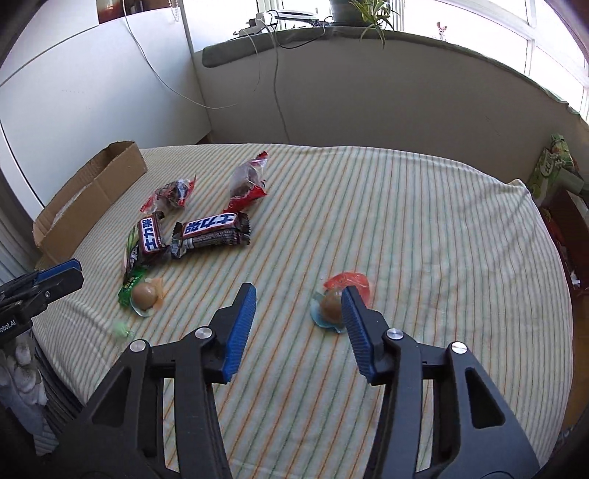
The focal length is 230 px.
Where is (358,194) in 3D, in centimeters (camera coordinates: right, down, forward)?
(6.7, -4.1, 23.2)

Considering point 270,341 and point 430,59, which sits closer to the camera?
point 270,341

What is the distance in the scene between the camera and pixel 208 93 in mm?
627

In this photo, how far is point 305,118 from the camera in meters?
0.60

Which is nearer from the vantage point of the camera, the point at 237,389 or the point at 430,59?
the point at 237,389

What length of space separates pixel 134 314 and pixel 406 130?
2.270 ft

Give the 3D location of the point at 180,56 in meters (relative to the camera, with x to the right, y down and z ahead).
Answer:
(-0.364, -0.560, 0.485)

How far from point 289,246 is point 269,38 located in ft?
1.95

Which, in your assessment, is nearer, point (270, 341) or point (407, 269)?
point (270, 341)

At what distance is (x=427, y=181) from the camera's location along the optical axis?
0.23 meters

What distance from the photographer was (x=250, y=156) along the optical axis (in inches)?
12.29

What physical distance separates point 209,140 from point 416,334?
87.2cm

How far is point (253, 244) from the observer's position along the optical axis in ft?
0.68

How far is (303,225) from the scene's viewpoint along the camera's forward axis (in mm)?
215

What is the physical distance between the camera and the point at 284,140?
2.244 ft

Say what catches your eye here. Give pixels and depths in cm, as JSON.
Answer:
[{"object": "red-wrapped egg", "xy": [331, 304], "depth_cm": 14.4}, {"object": "striped cloth", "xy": [405, 206], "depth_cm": 21.2}]

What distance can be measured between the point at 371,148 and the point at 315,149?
79 mm

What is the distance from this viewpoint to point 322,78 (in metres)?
0.50
